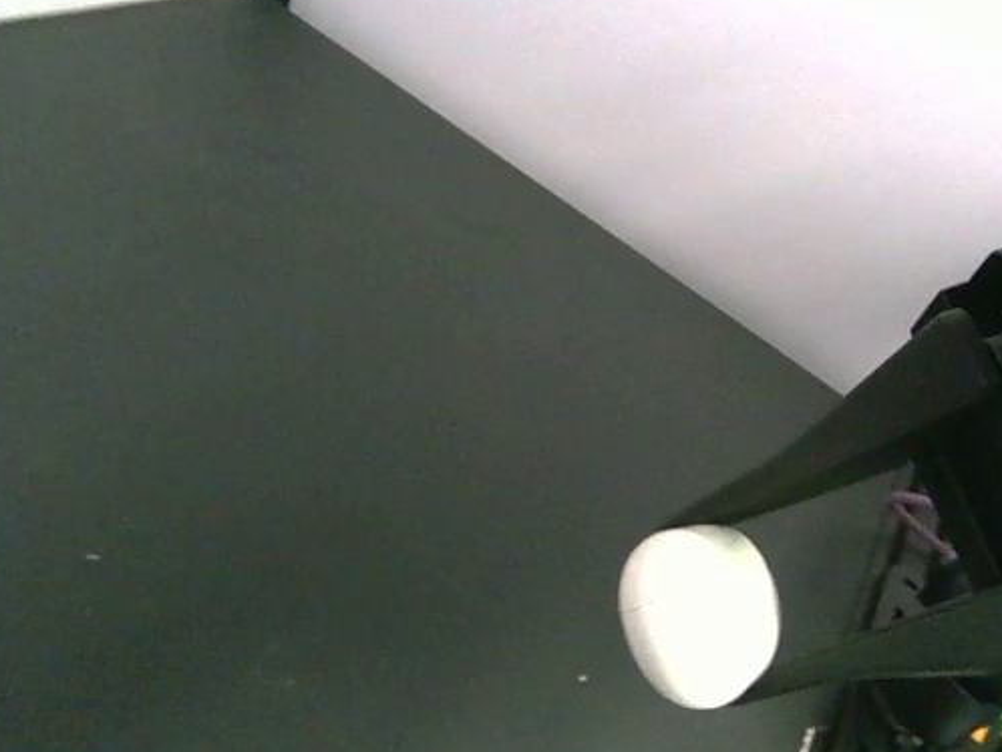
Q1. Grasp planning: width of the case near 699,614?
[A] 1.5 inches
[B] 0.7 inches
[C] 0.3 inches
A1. A

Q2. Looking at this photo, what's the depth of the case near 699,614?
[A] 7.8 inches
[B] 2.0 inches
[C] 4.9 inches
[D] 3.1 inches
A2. A

